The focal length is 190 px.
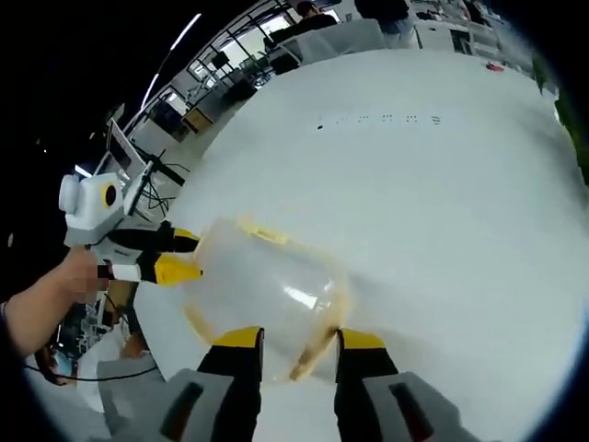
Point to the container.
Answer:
(267, 285)

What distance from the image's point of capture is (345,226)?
21.5 centimetres

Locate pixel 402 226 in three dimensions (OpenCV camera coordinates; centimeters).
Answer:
(11.1, -0.9, 18.1)

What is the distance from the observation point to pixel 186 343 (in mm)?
259

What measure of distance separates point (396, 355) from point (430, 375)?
0.042 metres

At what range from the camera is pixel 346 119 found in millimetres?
302

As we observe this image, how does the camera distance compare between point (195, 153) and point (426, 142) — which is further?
point (195, 153)

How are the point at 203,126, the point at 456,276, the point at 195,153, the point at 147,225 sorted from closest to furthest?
the point at 456,276 → the point at 147,225 → the point at 195,153 → the point at 203,126

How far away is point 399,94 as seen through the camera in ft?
0.884

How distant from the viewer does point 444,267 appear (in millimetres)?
142

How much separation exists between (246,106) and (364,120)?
61.3 centimetres

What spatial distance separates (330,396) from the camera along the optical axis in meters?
0.138

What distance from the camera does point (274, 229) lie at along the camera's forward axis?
10.47 inches

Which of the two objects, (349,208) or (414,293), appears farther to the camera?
(349,208)

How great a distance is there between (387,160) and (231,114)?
4.355m

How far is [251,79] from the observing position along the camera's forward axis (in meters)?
3.553

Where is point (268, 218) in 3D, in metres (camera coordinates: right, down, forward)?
(-0.041, -0.024, 0.282)

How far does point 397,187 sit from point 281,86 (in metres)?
0.692
